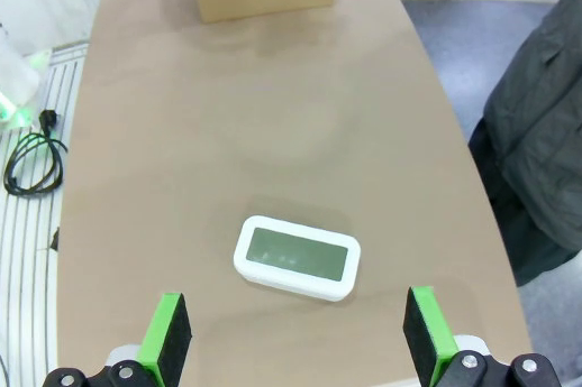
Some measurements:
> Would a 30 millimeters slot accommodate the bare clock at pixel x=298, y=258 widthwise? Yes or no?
No.
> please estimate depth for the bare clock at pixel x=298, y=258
Roughly 443 millimeters.
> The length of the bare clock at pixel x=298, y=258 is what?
Roughly 136 millimeters.
